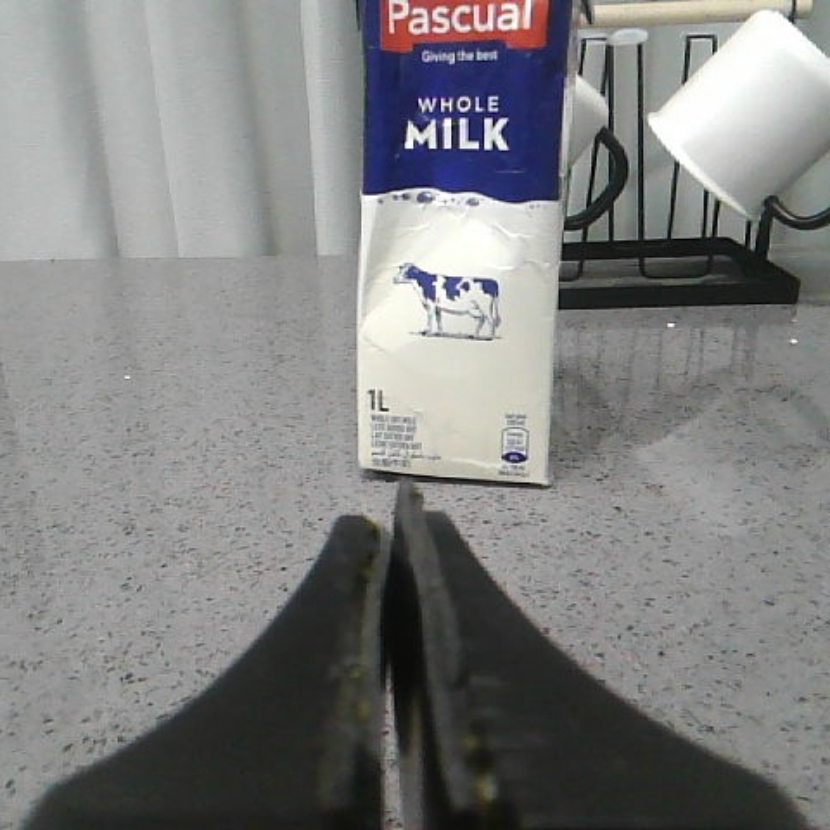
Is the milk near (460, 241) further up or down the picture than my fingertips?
up

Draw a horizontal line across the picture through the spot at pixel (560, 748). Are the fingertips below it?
no

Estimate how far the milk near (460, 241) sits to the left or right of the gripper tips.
2.9 cm right

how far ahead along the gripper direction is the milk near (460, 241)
around 19.8 cm

